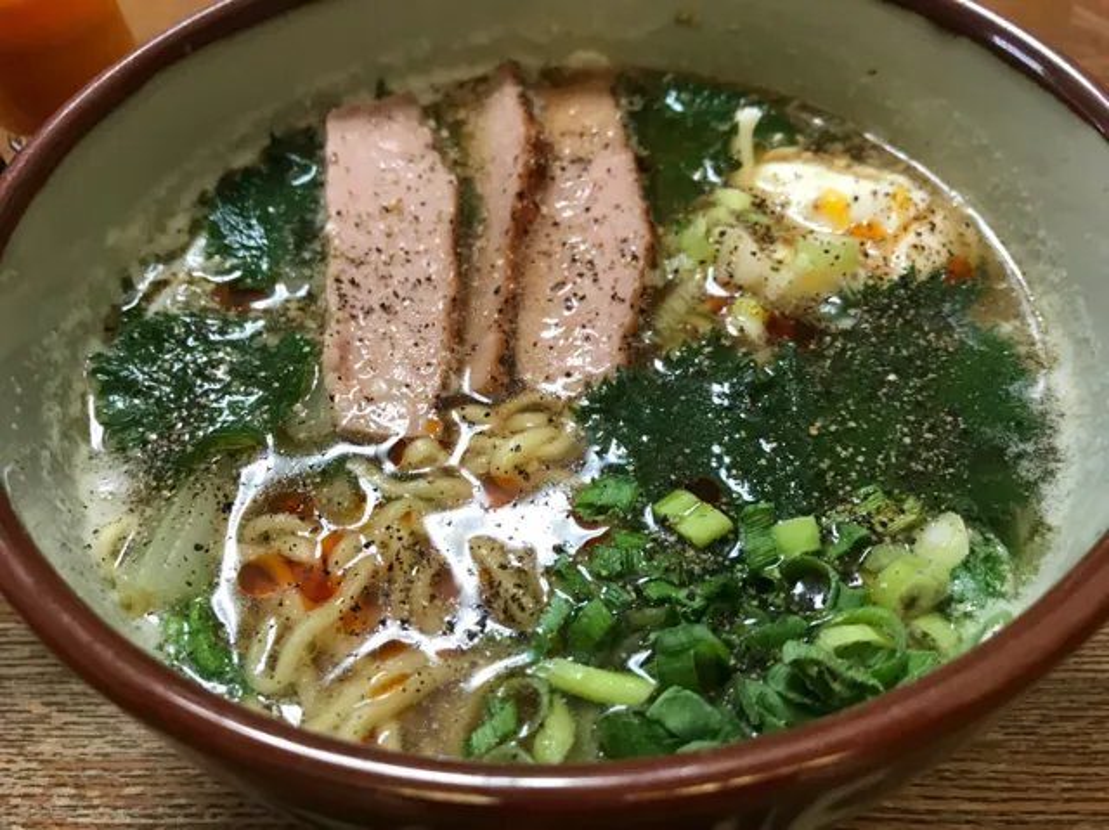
what length is the chopped green onion near (x=595, y=683)
Around 0.7 in, longest side.
need width of the sliced pork chashu near (x=387, y=269)
About 0.9 in across.
For the sliced pork chashu near (x=387, y=269) and the chopped green onion near (x=595, y=683), which is farther from the camera?
The sliced pork chashu is more distant.
